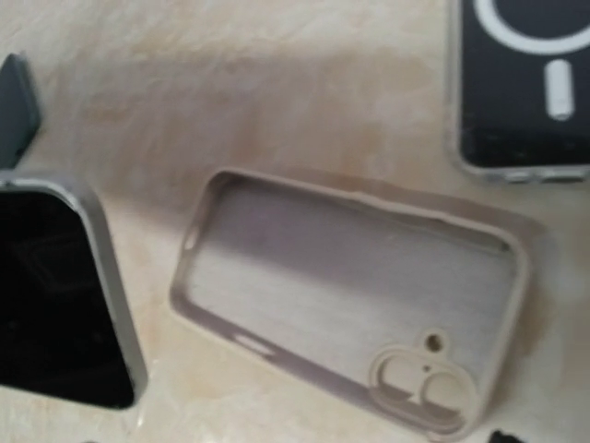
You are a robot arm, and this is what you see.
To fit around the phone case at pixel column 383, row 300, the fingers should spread 8.0 cm.
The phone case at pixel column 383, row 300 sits 17.5 cm from the camera.
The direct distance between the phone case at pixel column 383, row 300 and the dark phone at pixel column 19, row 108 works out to 38.1 cm.
